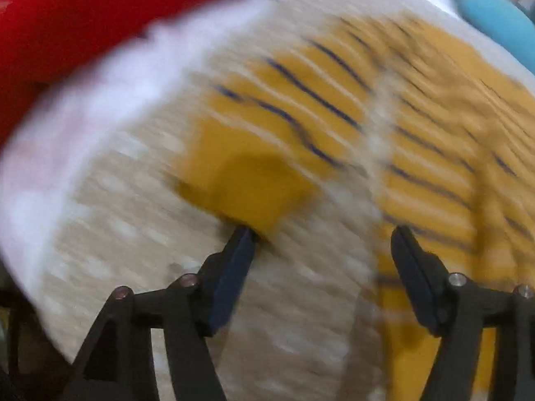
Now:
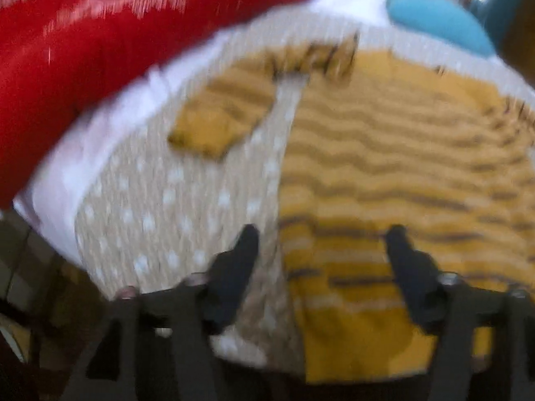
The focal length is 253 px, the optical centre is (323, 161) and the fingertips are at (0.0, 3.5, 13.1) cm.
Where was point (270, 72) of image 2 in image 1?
[354, 54]
